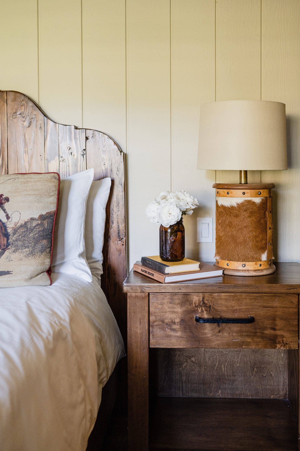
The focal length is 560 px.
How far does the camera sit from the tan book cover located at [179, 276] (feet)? roughly 7.0 ft
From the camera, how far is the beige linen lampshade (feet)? roughly 7.0 ft
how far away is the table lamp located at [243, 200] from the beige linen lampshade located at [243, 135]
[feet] roughly 0.9 ft
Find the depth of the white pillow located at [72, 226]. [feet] roughly 7.5 ft
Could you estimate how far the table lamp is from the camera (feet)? roughly 7.3 ft
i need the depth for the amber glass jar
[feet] roughly 7.4 ft
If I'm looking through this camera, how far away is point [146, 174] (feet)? roughly 8.3 ft
